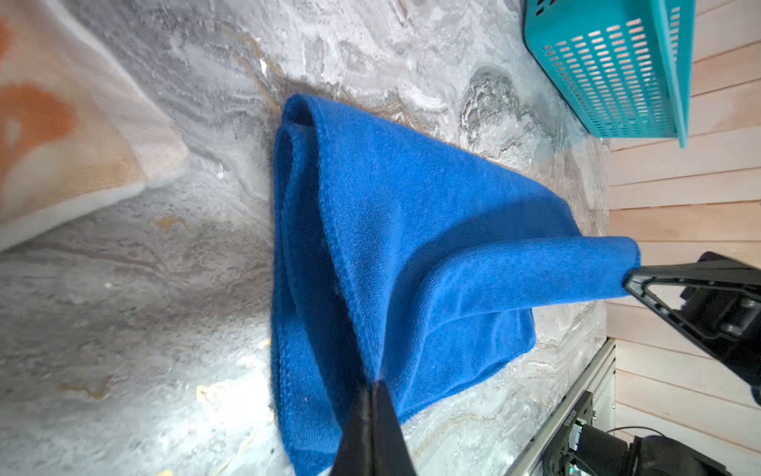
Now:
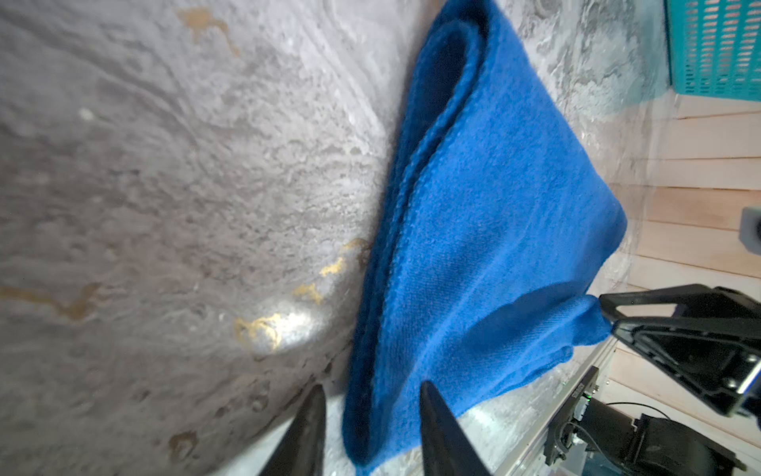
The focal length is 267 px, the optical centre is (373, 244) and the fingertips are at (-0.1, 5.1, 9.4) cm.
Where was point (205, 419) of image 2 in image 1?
[179, 460]
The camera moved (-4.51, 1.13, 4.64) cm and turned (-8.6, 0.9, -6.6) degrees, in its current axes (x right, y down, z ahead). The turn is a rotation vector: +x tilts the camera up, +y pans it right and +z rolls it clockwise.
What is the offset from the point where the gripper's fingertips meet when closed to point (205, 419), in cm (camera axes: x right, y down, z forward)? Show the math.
Match in image 1: (179, 460)
Lens distortion: small, but non-square pixels can throw off triangulation
Depth by eye: about 7.7 cm
Right of the camera: about -4.8 cm
Down from the camera: about 4.7 cm
Offset = (right, down, depth) - fingertips = (-4.8, 4.7, 7.7) - (-0.1, 5.1, 9.4) = (-4.7, -0.4, -1.7) cm
Between the fingers? maybe
